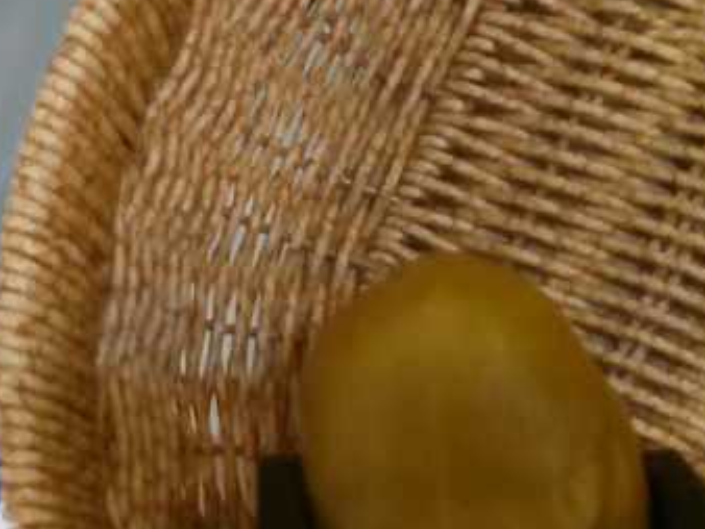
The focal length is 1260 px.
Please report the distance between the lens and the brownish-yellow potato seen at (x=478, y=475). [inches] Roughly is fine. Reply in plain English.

The photo places the brownish-yellow potato seen at (x=478, y=475) at a depth of 6 inches.

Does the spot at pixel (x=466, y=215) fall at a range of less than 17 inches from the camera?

yes

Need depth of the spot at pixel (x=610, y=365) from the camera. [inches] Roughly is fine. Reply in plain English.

From the lens, the spot at pixel (x=610, y=365) is about 9 inches away.

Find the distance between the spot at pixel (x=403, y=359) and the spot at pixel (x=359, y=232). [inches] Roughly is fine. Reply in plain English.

The segment joining the spot at pixel (x=403, y=359) and the spot at pixel (x=359, y=232) has a length of 3 inches.

